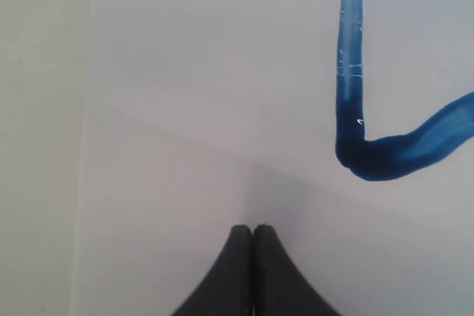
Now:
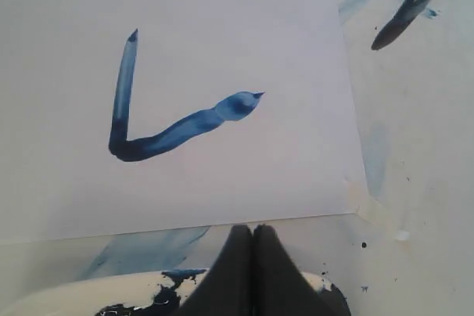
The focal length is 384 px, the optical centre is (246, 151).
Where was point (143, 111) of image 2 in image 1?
[385, 90]
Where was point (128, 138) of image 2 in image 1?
[367, 137]
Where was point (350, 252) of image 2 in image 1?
out of view
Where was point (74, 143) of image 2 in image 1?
[281, 144]
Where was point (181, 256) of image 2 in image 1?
out of view
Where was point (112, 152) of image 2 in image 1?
[342, 163]
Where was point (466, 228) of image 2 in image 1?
out of view
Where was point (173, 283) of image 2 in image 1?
out of view
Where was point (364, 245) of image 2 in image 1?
out of view
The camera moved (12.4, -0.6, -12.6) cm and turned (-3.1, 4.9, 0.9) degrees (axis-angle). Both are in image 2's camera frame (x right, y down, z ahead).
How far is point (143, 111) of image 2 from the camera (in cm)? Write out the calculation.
Same point in image 1: (385, 90)
Lens distortion: small
With the camera's turn undone = (385, 90) rotated by (3.1, -4.9, -0.9) degrees = (349, 69)
Shift in x = 349 - 143 = 206 px
Pixels from centre = 349 - 246 = 103 px
Depth = (focal length × move right - pixels from centre × move ahead) / shift = (384 × 12.4 - 103 × (-12.6)) / 206 = (4761.6 - (-1297.8)) / 206 = 6059.4 / 206 = 29.4 cm
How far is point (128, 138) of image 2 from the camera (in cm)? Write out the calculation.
Same point in image 1: (367, 137)
Lens distortion: small
With the camera's turn undone = (367, 137) rotated by (3.1, -4.9, -0.9) degrees = (332, 115)
Shift in x = 332 - 128 = 204 px
Pixels from centre = 332 - 246 = 86 px
Depth = (focal length × move right - pixels from centre × move ahead) / shift = (384 × 12.4 - 86 × (-12.6)) / 204 = (4761.6 - (-1083.6)) / 204 = 5845.2 / 204 = 28.7 cm
